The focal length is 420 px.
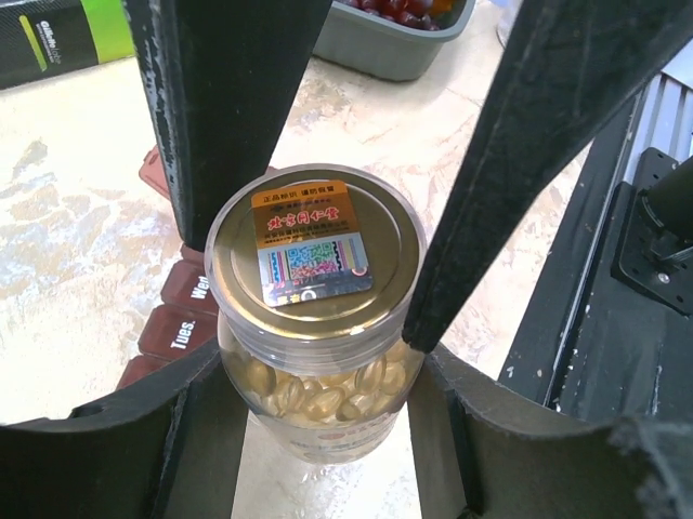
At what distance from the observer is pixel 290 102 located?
92mm

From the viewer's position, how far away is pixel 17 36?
0.272 metres

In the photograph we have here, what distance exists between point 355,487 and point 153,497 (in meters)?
0.171

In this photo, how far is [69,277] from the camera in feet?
0.779

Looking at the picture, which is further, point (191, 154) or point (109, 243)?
point (109, 243)

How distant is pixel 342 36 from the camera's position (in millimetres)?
359

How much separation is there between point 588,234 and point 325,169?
358mm

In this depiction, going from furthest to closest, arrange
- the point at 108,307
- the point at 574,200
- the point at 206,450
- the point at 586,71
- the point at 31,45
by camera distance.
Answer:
the point at 574,200
the point at 31,45
the point at 108,307
the point at 206,450
the point at 586,71

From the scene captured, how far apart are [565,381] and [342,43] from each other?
32.4 centimetres

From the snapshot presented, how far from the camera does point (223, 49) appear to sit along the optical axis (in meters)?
0.066

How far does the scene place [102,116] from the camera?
11.82 inches

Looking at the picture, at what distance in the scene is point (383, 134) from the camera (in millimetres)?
365

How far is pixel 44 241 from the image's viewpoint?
244 millimetres

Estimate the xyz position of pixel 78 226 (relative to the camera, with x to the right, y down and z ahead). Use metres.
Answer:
(-0.167, -0.022, 0.254)

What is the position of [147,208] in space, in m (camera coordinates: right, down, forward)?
(-0.133, -0.036, 0.272)

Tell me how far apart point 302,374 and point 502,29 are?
0.543 meters

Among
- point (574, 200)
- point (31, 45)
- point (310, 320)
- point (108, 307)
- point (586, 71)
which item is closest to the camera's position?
point (586, 71)

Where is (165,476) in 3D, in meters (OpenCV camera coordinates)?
(-0.034, 0.038, 0.075)

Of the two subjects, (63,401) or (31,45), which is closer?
(63,401)

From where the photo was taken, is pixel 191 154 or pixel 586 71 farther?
pixel 191 154

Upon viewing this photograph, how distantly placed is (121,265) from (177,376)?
0.618 feet

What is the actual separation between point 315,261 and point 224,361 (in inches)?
1.78

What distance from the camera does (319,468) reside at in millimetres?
220
